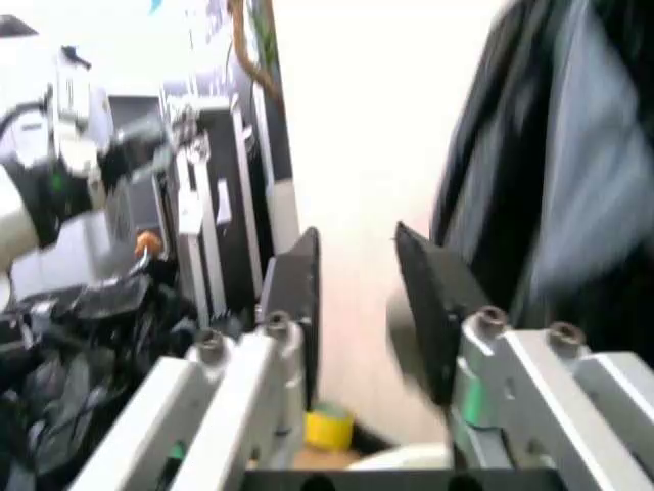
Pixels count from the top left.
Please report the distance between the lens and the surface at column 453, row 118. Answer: Somewhere near 0.456 meters.
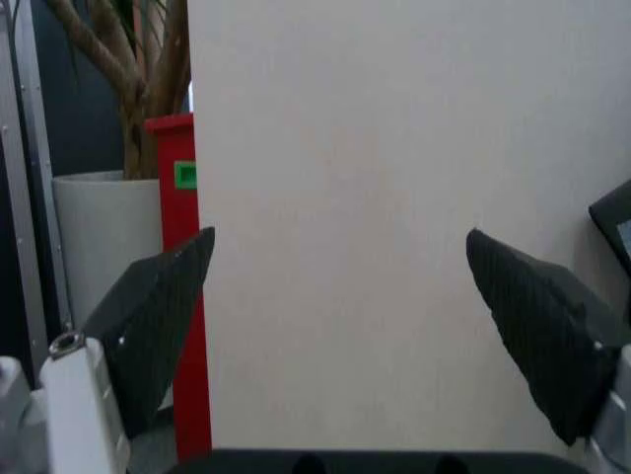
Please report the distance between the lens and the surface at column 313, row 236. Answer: Somewhere near 0.425 meters.
